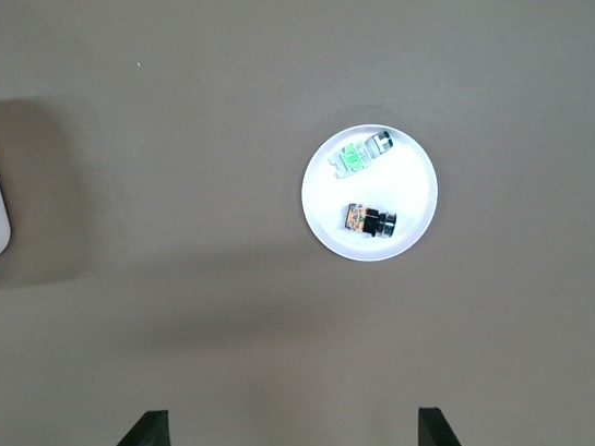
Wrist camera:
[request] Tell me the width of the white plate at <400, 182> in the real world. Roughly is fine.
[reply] I'd say 19cm.
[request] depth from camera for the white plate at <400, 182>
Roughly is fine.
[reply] Roughly 59cm from the viewpoint.
